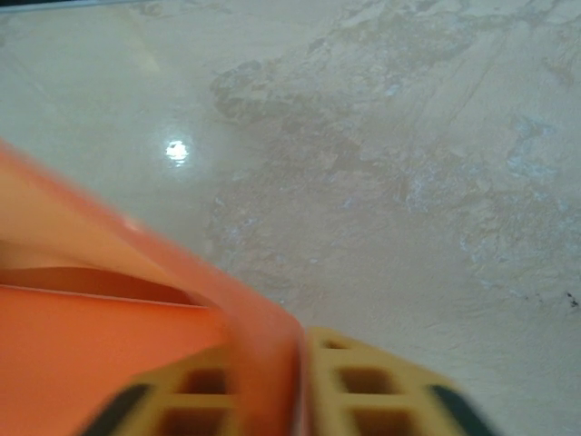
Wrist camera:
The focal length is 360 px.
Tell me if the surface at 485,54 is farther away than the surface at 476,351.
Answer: Yes.
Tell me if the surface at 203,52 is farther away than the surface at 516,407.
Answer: Yes.
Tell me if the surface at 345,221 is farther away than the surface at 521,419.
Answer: Yes.
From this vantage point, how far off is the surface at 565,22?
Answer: Roughly 12.2 inches.
